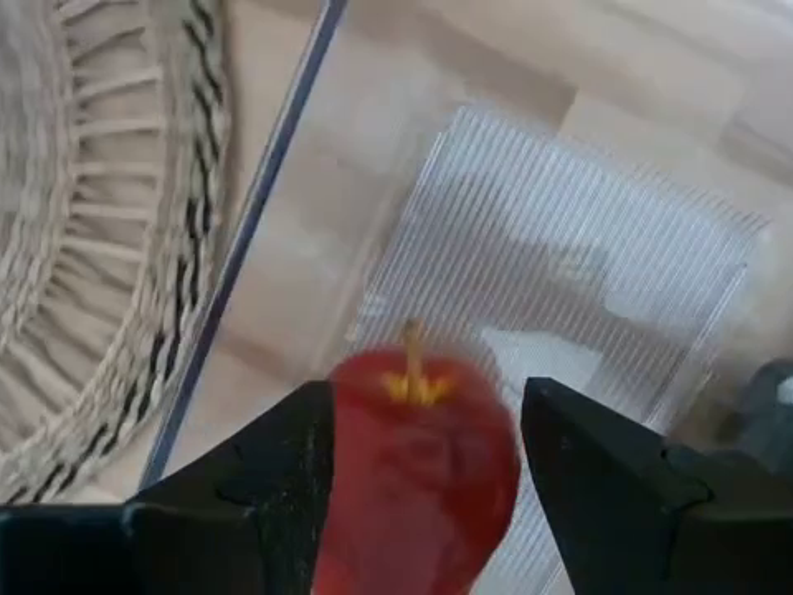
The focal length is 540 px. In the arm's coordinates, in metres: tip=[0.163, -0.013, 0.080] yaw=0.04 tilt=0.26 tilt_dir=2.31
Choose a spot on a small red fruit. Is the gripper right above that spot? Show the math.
Small red fruit: pixel (415, 455)
Spot straight below the gripper: (457, 312)
Error right in the picture ≈ -0.007 m
Error up in the picture ≈ -0.026 m
Picture right, in the arm's axes = (cos(yaw), sin(yaw)) = (cos(0.04), sin(0.04)) = (0.999, 0.040)
Picture up, in the arm's axes = (-sin(yaw), cos(yaw)) = (-0.040, 0.999)
Move = error right × picture right + error up × picture up = -0.007 × (0.999, 0.040) + (-0.026) × (-0.040, 0.999) = (-0.006, -0.026) m
New position = tip + move = (0.163, -0.013) + (-0.006, -0.026) = (0.157, -0.039) m
Length of the move = √((-0.006)² + (-0.026)²) = 0.027 m
Lined up (within 0.02 m)? 0.027 ≥ 0.02, so no
